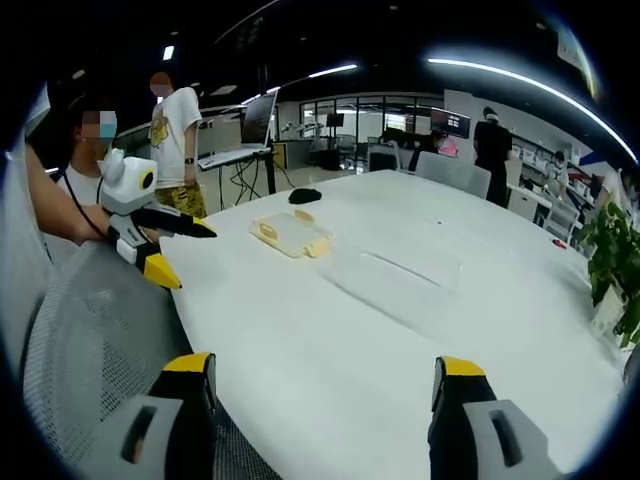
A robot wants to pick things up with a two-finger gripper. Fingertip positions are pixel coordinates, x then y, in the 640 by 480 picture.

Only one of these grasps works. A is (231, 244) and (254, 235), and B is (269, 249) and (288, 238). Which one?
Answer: B

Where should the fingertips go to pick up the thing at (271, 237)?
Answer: [[257, 232], [284, 245]]

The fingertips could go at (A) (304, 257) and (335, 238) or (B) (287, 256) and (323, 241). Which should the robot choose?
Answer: A

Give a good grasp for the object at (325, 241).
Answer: [[303, 255], [336, 240]]

